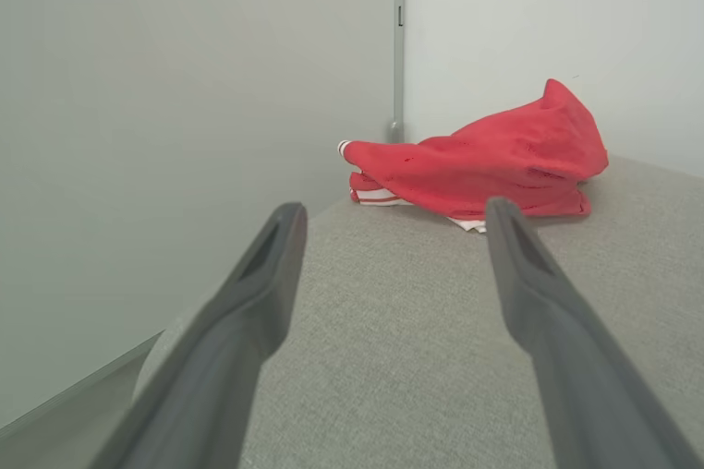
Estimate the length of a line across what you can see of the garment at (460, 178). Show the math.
Real size ≈ 21.1 cm
Opposite edges: (374, 205), (599, 137)
Size in pixels = sqrt((599 - 374)^2 + (205 - 137)^2) = 235 px
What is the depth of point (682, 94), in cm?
65.0
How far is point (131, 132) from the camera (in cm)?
48.6
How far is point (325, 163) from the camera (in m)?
0.787
